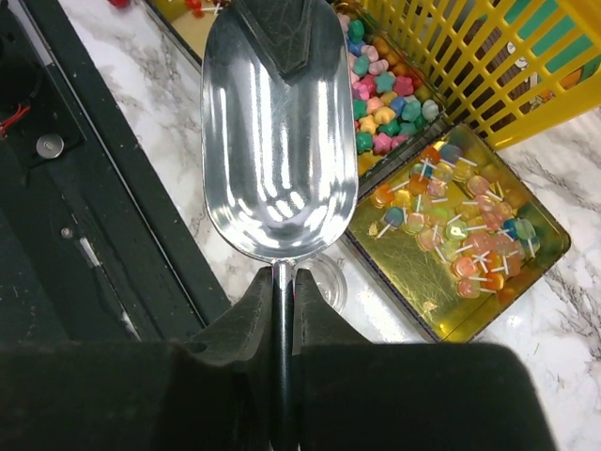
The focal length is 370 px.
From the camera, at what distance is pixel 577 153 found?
1.418ft

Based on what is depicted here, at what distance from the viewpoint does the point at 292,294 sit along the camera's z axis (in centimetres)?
11.0

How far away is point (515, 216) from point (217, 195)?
383mm

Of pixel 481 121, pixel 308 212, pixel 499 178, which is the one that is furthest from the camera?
pixel 499 178

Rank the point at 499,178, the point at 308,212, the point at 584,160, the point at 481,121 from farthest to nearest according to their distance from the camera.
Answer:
the point at 584,160 → the point at 499,178 → the point at 481,121 → the point at 308,212

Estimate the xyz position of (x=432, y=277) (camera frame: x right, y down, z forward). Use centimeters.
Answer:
(14.1, 5.4, 40.0)

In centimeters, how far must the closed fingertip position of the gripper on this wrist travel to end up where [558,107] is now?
25.8

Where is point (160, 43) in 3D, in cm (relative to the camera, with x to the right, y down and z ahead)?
(-17.3, -22.2, 44.2)

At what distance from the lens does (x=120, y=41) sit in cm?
44.1

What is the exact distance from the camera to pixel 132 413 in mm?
30

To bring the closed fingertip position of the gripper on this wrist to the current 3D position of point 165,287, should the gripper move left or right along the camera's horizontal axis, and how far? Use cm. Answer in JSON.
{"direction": "left", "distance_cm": 14.2}

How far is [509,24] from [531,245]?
0.748ft

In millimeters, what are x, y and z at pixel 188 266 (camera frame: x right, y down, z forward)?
(-125, 42, 403)

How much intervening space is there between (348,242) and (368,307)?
0.077 meters

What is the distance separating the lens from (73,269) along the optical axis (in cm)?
39.3

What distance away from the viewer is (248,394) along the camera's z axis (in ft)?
0.167

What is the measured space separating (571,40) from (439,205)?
0.663 ft

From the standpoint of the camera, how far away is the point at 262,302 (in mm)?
102

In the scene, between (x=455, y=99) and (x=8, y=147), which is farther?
(x=8, y=147)

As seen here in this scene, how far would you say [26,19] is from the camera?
44.2cm

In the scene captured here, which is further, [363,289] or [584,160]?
[584,160]

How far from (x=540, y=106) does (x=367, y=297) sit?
0.773 ft

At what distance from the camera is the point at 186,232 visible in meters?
0.408

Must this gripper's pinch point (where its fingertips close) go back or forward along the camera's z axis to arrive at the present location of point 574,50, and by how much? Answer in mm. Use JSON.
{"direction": "forward", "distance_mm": 89}

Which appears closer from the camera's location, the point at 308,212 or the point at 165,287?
the point at 308,212

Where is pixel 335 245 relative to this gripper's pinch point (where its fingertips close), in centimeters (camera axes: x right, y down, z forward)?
(4.2, 0.0, 25.8)
